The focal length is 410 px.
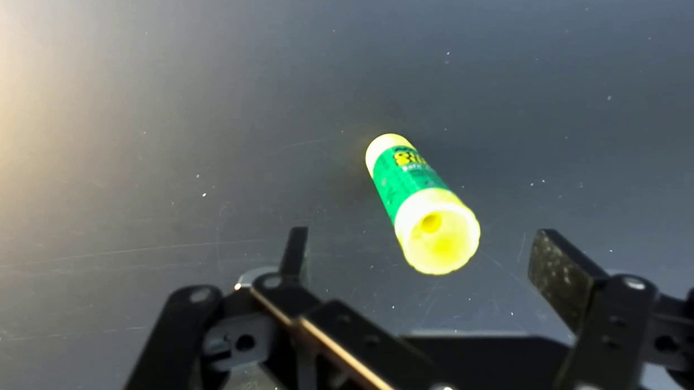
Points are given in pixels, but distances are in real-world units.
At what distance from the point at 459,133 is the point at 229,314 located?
19.8 centimetres

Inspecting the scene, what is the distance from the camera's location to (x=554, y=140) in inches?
10.61

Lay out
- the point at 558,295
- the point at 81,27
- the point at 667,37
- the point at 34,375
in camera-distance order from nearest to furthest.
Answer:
the point at 558,295 < the point at 81,27 < the point at 667,37 < the point at 34,375

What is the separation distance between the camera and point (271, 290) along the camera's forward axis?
0.111m

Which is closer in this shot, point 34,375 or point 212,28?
point 212,28

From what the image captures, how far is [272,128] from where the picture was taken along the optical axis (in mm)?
254

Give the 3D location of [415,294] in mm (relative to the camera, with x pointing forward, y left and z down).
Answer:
(308, -51, 75)

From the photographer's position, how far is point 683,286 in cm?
32.1

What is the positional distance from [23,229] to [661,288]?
1.519 ft

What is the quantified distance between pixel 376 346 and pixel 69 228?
26.6cm

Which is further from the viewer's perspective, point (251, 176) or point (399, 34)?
point (251, 176)

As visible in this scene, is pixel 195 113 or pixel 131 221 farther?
pixel 131 221

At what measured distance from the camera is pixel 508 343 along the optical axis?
9.4cm

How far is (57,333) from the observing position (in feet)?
0.987

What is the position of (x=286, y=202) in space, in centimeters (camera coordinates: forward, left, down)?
(27.3, 4.0, 0.5)

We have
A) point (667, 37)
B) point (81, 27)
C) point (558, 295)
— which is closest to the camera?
point (558, 295)

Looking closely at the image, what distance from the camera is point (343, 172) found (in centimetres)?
26.8

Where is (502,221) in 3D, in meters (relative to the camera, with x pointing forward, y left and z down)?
(0.289, -0.109, 0.019)

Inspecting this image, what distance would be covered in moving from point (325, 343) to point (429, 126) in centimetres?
19.8

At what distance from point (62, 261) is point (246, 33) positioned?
19.9cm

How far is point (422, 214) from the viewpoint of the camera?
0.169m

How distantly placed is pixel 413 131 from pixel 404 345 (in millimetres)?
193

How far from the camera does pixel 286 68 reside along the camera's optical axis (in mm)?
242
